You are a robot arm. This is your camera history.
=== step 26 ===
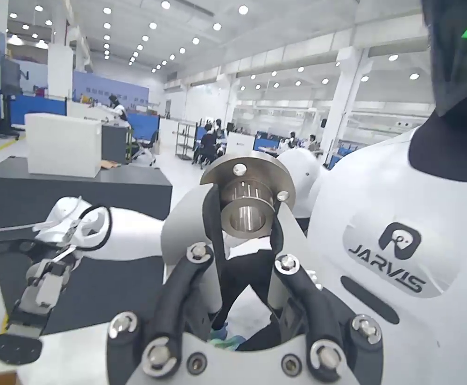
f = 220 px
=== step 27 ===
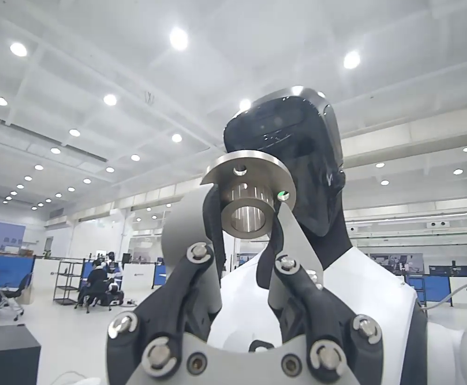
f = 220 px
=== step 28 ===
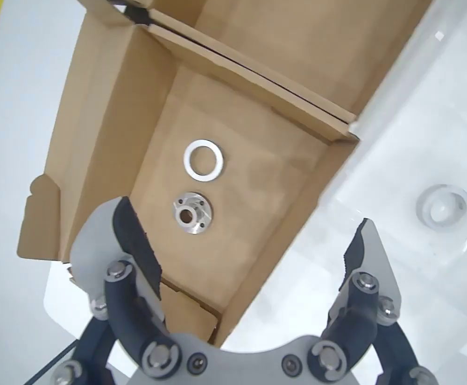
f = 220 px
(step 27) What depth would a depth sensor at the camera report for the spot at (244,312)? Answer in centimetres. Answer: Relative to the camera, the spot at (244,312) sits at a depth of 26.7 cm.
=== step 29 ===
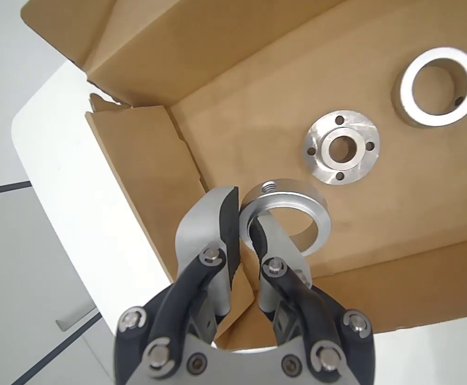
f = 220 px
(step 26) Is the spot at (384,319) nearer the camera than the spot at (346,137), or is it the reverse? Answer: The nearer to the camera, of the spot at (384,319) and the spot at (346,137), is the spot at (384,319).
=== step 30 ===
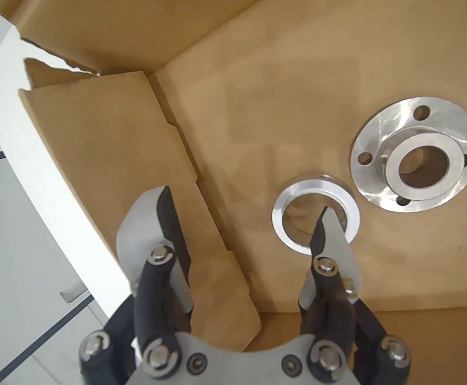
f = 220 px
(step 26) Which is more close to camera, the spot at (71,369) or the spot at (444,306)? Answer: Depth-wise, of the spot at (71,369) and the spot at (444,306), the nearer is the spot at (444,306).
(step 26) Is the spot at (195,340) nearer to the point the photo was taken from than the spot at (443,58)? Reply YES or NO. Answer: YES
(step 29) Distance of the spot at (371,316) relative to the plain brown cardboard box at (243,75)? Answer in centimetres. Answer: The distance from the plain brown cardboard box at (243,75) to the spot at (371,316) is 21.0 cm.
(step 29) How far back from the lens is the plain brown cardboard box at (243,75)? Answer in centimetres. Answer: From where the picture was taken, the plain brown cardboard box at (243,75) is about 18.9 cm away.
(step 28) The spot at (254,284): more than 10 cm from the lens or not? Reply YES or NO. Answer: YES
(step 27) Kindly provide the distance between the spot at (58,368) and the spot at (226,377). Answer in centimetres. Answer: The distance of the spot at (58,368) from the spot at (226,377) is about 341.0 cm.
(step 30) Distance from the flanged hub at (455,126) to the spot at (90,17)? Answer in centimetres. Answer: Going straight from the spot at (90,17) to the flanged hub at (455,126) covers 16.9 cm.
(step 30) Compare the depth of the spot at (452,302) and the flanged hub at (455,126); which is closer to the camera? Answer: Comparing the spot at (452,302) and the flanged hub at (455,126), the smaller distance from the camera belongs to the flanged hub at (455,126).
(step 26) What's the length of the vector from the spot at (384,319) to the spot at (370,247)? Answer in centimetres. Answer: The spot at (370,247) lies at a distance from the spot at (384,319) of about 7.7 cm.
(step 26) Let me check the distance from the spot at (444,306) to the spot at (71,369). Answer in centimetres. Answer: The distance from the spot at (444,306) to the spot at (71,369) is 67.0 cm.
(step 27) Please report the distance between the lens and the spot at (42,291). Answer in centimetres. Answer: The camera is separated from the spot at (42,291) by 464.7 cm.
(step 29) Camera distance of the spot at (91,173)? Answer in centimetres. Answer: In camera coordinates, the spot at (91,173) has a depth of 27.6 cm.
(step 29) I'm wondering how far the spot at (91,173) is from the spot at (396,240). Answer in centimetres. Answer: The real-world distance between the spot at (396,240) and the spot at (91,173) is approximately 33.0 cm.
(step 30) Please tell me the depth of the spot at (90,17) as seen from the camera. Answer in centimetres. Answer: The depth of the spot at (90,17) is 10.0 cm.
